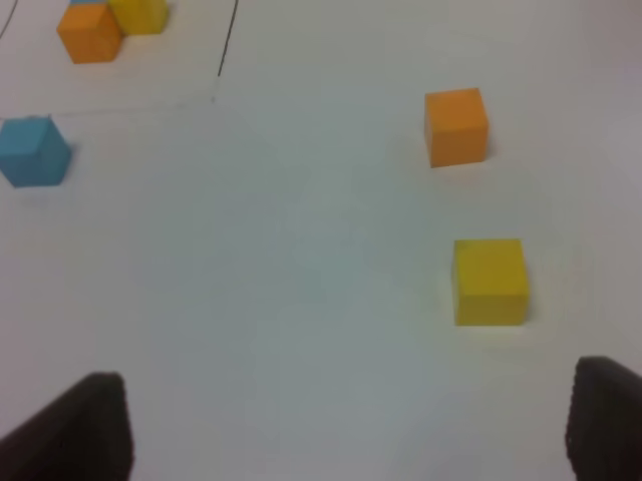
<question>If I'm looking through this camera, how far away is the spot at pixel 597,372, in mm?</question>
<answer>~109 millimeters</answer>
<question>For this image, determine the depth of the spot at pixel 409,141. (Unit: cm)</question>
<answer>~46.6 centimeters</answer>
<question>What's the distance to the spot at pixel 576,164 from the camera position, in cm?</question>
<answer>~43.8 centimeters</answer>
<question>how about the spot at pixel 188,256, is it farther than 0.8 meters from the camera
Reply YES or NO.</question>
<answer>NO</answer>
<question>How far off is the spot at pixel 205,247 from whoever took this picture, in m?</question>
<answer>~0.415 meters</answer>
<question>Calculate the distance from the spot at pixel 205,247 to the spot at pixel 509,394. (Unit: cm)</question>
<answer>~21.3 centimeters</answer>
